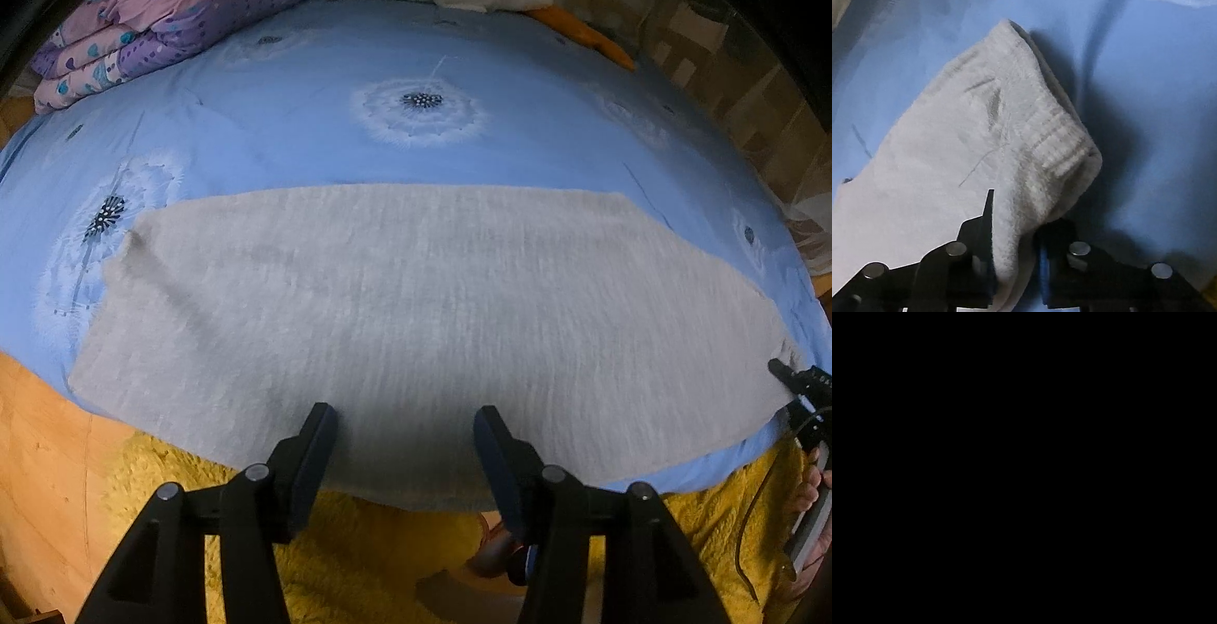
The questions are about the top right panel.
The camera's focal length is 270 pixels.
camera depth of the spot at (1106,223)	5 in
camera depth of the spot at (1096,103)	5 in
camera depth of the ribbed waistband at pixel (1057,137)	4 in
